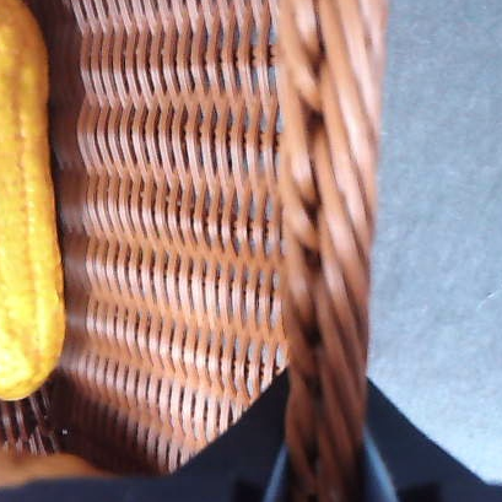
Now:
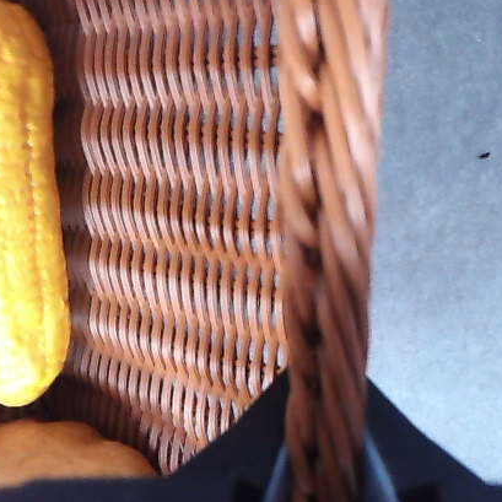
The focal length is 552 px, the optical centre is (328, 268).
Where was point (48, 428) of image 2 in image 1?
hidden
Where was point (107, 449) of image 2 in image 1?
hidden
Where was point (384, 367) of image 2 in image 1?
out of view
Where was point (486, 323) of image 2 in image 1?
out of view
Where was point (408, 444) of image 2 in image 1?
on the gripper
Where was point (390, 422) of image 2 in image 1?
on the gripper
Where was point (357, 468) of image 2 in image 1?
on the gripper
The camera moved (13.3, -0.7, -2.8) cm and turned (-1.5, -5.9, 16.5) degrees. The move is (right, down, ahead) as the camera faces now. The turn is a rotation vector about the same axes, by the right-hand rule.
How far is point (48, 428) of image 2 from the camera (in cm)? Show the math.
Match in image 1: hidden, so can't triangulate
Depth by eye ≈ 21.5 cm
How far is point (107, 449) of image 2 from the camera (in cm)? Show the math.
Match in image 1: hidden, so can't triangulate
Depth by eye ≈ 20.7 cm
